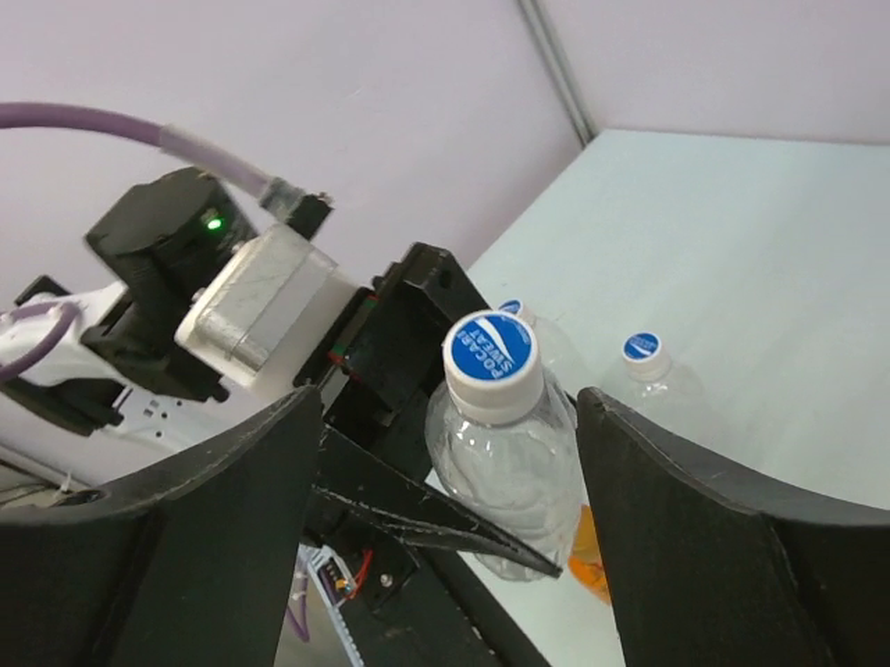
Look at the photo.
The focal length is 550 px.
Input: In a depth image where larger numbers mean farther from the camera, which would have the smaller value, the orange bottle near x=586, y=562 or the cap near x=490, y=350?
Output: the cap
Input: Reading the image line by line, starting at the top like a page of text, which of the cap near x=490, y=350 or the orange bottle near x=586, y=562 comes earlier?
Output: the cap
